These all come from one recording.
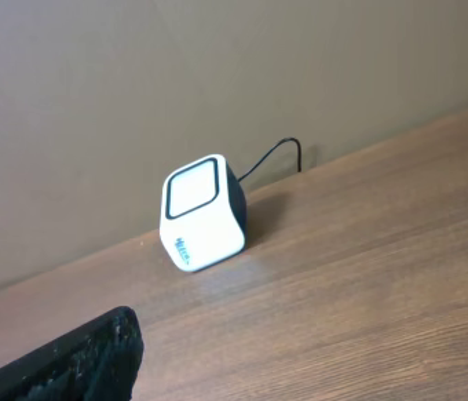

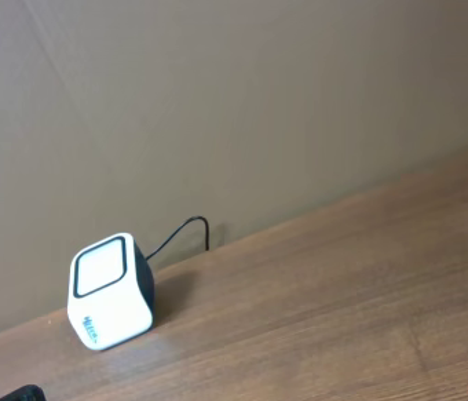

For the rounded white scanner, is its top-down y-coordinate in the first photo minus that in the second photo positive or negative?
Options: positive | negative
negative
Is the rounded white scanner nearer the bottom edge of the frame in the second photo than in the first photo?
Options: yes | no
yes
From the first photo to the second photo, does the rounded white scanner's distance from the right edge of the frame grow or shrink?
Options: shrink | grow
grow
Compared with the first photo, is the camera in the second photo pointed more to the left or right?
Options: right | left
right
